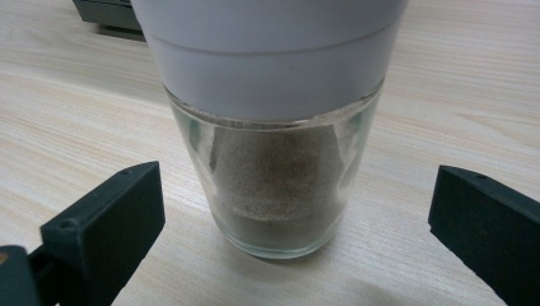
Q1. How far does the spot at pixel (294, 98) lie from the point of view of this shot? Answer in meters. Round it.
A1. 0.06 m

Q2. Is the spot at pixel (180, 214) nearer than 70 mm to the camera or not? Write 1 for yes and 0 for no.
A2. 0

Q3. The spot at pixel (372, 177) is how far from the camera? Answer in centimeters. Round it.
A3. 15 cm

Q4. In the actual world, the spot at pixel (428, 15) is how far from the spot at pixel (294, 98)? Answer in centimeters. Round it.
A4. 30 cm

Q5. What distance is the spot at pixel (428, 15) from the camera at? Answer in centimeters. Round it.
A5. 28 cm

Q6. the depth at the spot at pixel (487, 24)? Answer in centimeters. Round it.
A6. 26 cm

